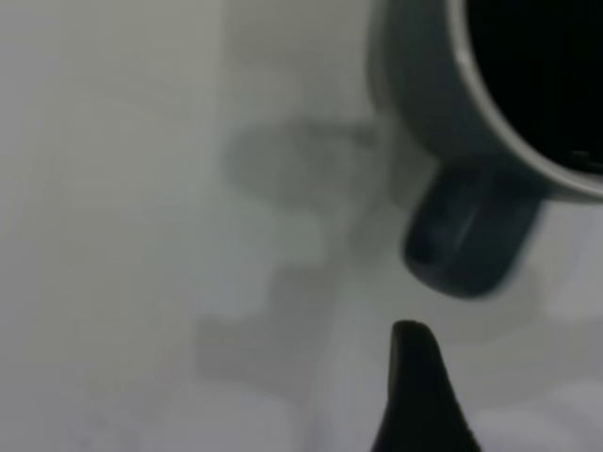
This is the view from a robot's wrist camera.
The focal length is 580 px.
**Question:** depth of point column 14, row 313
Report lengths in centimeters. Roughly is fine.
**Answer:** The depth is 24 cm.

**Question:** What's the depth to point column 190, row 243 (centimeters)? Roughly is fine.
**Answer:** Roughly 22 cm.

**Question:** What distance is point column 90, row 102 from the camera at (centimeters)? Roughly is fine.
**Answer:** Its depth is about 22 cm.

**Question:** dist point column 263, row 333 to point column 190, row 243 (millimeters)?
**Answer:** approx 46 mm

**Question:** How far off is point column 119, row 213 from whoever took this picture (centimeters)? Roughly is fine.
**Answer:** It's roughly 23 cm from the lens.

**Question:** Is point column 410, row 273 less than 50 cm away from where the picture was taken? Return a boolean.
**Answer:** true

